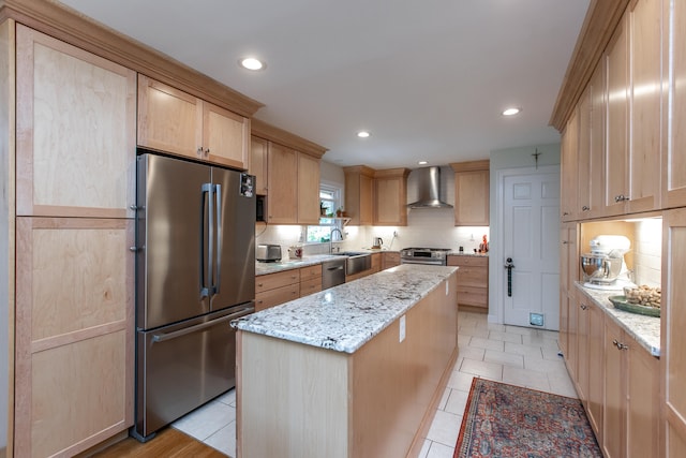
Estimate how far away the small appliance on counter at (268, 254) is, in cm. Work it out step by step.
Edges: (256, 253), (281, 253)
Real size ≈ 30.8 cm
Size in the image = 281 − 256 = 25 px
Focal length ≈ 320 px
Distance from the camera = focal length × real size ÷ size in the image = 320 × 30.8 ÷ 25 = 394.2 cm
